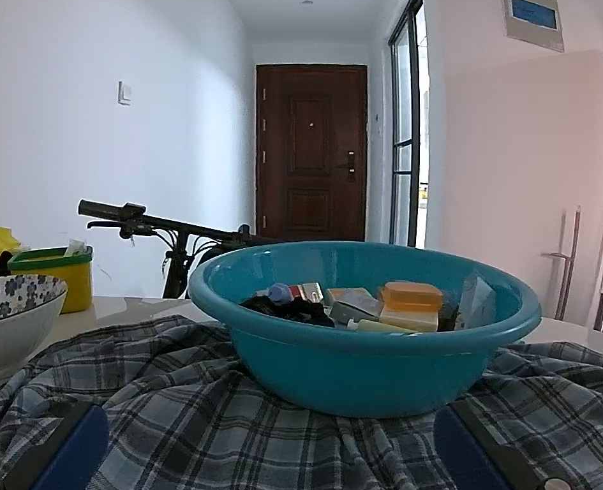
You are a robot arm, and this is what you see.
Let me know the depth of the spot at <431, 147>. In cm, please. The camera is 172.9 centimeters from the spot at <431, 147>.
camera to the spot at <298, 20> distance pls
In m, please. Somewhere near 3.300 meters.
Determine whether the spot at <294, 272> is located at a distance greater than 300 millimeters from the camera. yes
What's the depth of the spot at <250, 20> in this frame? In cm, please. 326.7 centimeters from the camera.
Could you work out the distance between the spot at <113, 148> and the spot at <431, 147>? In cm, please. About 135.4 centimeters, straight-line.
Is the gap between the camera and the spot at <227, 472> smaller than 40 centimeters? yes
